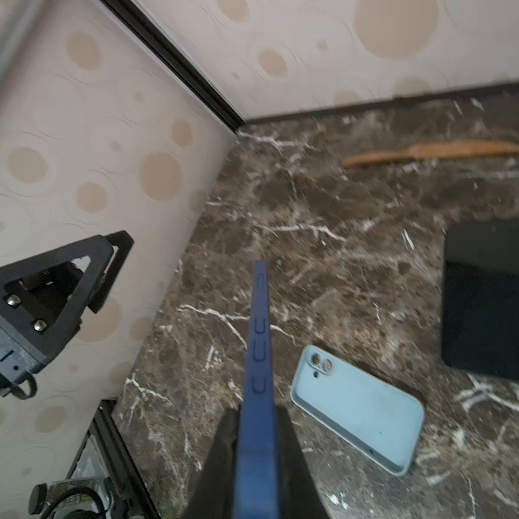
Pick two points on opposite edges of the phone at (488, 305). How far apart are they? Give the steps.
Real size ≈ 14.6 cm
Edges: (488, 222), (488, 375)
Size in the image = 375 - 222 = 153 px
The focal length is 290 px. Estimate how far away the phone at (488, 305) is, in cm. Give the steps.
Distance from the camera = focal length × real size / size in the image = 290 × 14.6 / 153 = 27.7 cm
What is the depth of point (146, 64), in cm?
61.4
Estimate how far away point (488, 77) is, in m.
0.38
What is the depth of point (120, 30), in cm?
56.9
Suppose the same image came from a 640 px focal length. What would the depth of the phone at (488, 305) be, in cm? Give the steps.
Distance from the camera = focal length × real size / size in the image = 640 × 14.6 / 153 = 61.1 cm
